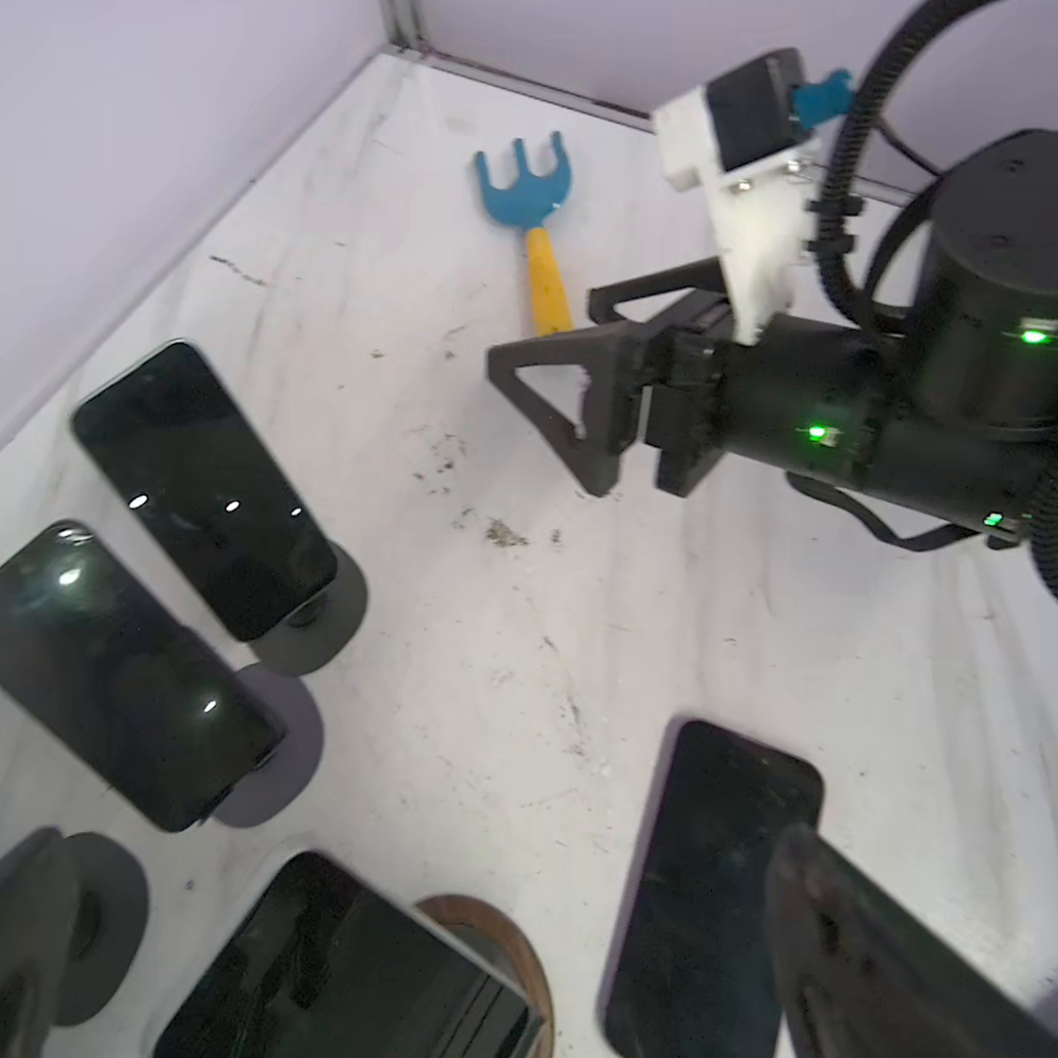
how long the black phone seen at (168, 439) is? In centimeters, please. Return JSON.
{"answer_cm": 14}
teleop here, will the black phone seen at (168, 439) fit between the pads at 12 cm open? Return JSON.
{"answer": true}
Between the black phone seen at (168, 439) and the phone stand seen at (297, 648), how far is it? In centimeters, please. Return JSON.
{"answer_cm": 16}
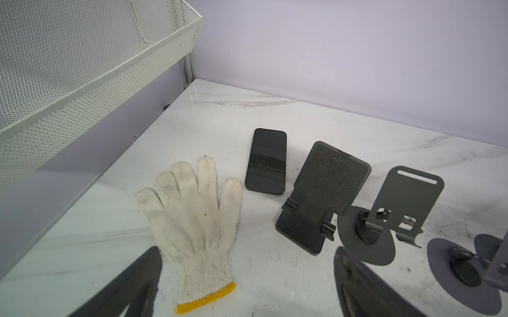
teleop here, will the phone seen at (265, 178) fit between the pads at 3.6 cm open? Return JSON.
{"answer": false}
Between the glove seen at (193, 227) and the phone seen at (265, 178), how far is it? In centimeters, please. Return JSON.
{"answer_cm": 14}
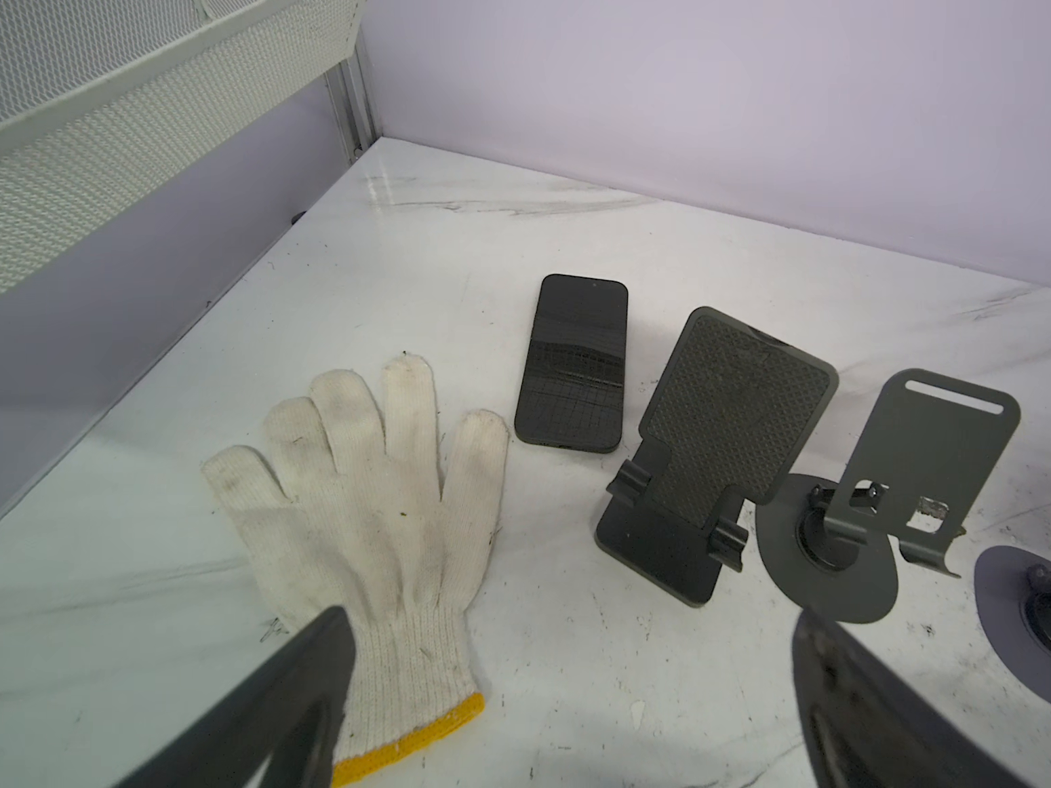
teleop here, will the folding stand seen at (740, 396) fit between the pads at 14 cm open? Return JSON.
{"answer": true}
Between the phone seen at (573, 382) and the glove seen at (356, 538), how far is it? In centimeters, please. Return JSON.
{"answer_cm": 16}
